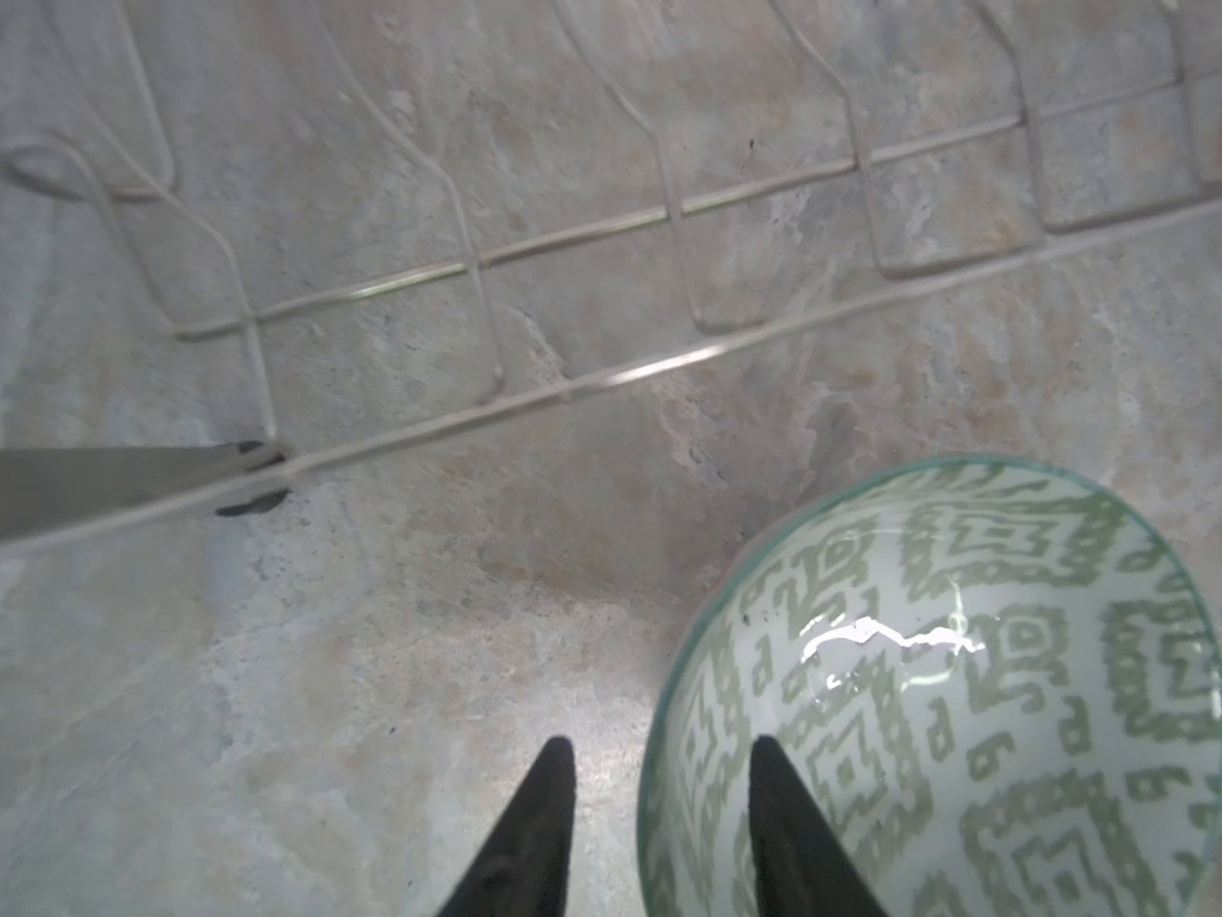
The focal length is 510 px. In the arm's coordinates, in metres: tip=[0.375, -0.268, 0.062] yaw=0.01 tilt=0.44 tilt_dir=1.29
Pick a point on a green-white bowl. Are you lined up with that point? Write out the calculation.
Green-white bowl: pixel (961, 632)
Where the gripper would land: (657, 767)
Error right in the image ≈ 0.089 m
Error up in the image ≈ 0.007 m
Image right, in the arm's axes = (cos(yaw), sin(yaw)) = (cos(0.01), sin(0.01)) = (1.000, 0.010)
Image up, in the arm's axes = (-sin(yaw), cos(yaw)) = (-0.010, 1.000)
Move = error right * image right + error up * image up = 0.089 * (1.000, 0.010) + 0.007 * (-0.010, 1.000) = (0.089, 0.008) m
New position = tip + move = (0.375, -0.268) + (0.089, 0.008) = (0.464, -0.260) m
Distance to move = sqrt(0.089^2 + 0.008^2) = 0.089 m
Lined up (within 0.02 m)? 0.089 >= 0.02, so no
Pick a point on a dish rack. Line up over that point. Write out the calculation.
Dish rack: pixel (243, 475)
Where the gripper would land: (657, 767)
Error right in the image ≈ -0.095 m
Error up in the image ≈ 0.048 m
Image right, in the arm's axes = (cos(yaw), sin(yaw)) = (cos(0.01), sin(0.01)) = (1.000, 0.010)
Image up, in the arm's axes = (-sin(yaw), cos(yaw)) = (-0.010, 1.000)
Move = error right * image right + error up * image up = -0.095 * (1.000, 0.010) + 0.048 * (-0.010, 1.000) = (-0.095, 0.047) m
New position = tip + move = (0.375, -0.268) + (-0.095, 0.047) = (0.280, -0.221) m
Distance to move = sqrt((-0.095)^2 + 0.047^2) = 0.106 m
Lined up already (within 0.02 m)? 0.106 >= 0.02, so no
